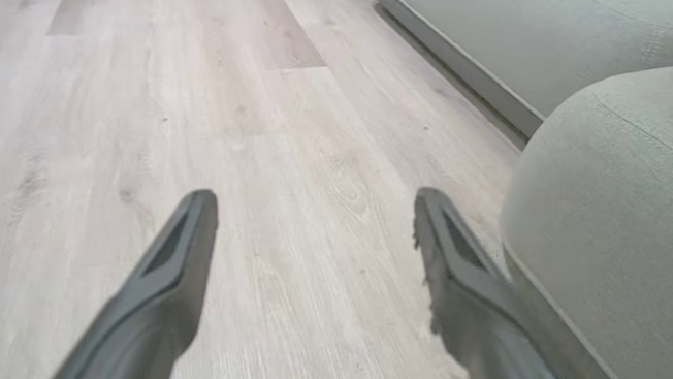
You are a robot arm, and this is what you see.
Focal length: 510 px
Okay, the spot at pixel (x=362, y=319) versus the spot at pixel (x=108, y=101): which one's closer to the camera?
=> The spot at pixel (x=362, y=319).
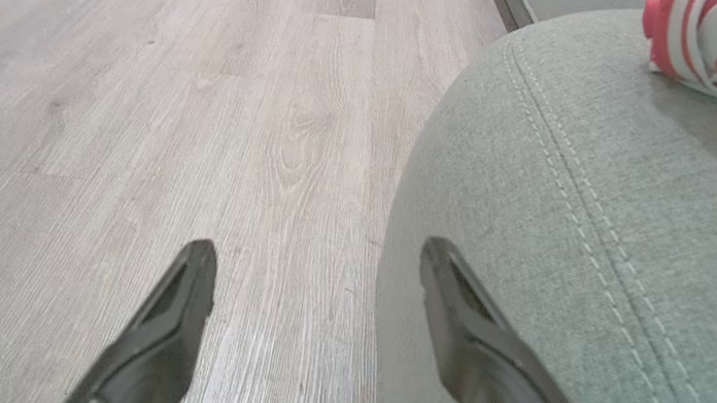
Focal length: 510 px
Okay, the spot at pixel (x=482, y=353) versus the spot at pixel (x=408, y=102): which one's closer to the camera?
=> The spot at pixel (x=482, y=353).
